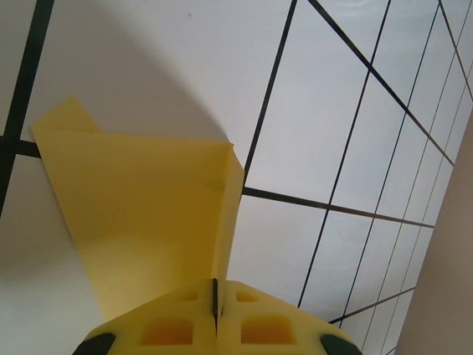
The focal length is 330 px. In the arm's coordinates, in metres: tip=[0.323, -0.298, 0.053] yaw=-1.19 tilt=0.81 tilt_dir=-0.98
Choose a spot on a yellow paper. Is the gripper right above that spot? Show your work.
Yellow paper: pixel (148, 203)
Where the gripper would land: (136, 245)
Error right in the image ≈ 0.006 m
Error up in the image ≈ 0.015 m
Image right, in the arm's axes = (cos(yaw), sin(yaw)) = (cos(-1.19), sin(-1.19)) = (0.372, -0.928)
Image up, in the arm's axes = (-sin(yaw), cos(yaw)) = (0.928, 0.372)
Move = error right * image right + error up * image up = 0.006 * (0.372, -0.928) + 0.015 * (0.928, 0.372) = (0.016, 0.000) m
Target = tip + move = (0.323, -0.298) + (0.016, 0.000) = (0.339, -0.298) m
Distance to move = sqrt(0.016^2 + 0.000^2) = 0.016 m
Lined up (within 0.02 m)? 0.016 < 0.02, so yes
